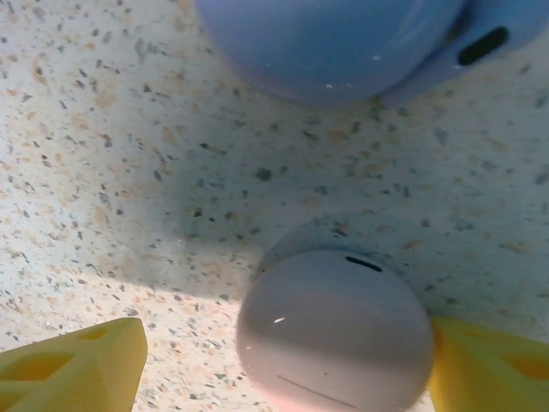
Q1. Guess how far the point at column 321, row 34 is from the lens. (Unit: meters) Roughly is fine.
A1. 0.05m

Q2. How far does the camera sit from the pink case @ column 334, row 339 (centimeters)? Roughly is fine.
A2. 8cm

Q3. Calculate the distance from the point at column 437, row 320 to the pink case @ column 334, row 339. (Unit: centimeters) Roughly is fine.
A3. 3cm

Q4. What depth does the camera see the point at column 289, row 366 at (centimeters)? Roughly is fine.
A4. 8cm

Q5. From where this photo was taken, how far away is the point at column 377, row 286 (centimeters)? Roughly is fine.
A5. 8cm

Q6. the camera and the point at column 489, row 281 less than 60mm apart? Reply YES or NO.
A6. NO

